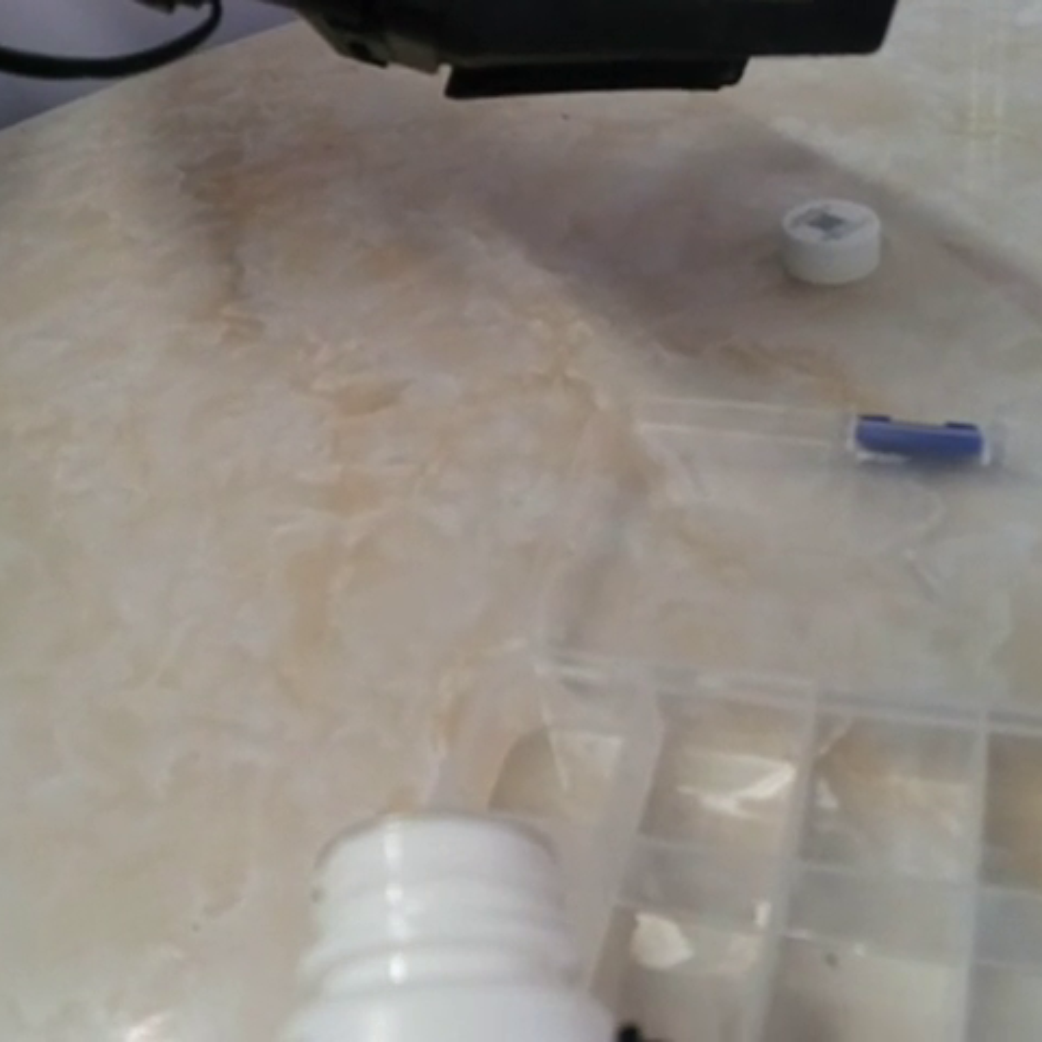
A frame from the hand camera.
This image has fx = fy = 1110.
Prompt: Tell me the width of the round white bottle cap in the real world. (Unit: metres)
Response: 0.024 m

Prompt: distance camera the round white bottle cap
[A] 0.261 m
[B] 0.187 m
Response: [A] 0.261 m

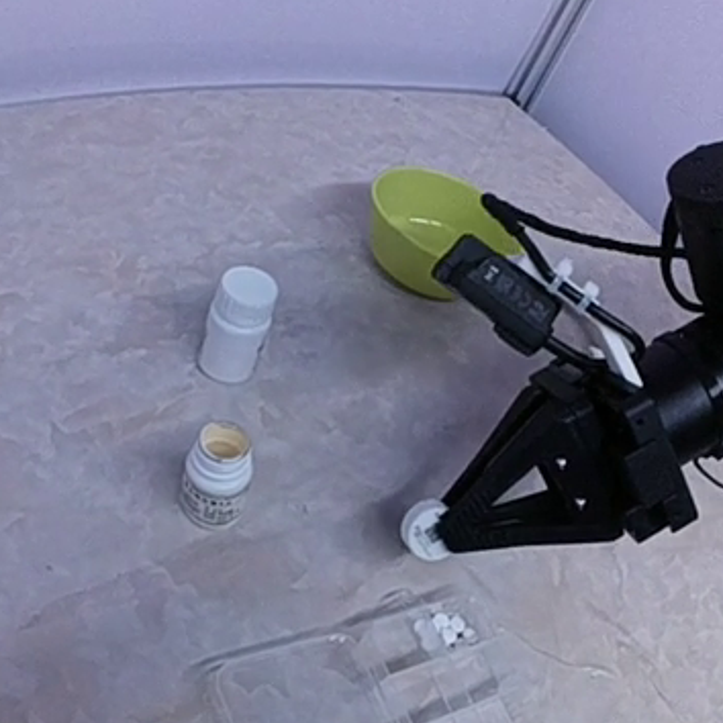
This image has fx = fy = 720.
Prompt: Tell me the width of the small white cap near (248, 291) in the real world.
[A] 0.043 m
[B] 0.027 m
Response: [B] 0.027 m

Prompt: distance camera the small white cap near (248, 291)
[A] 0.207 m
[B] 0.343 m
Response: [B] 0.343 m

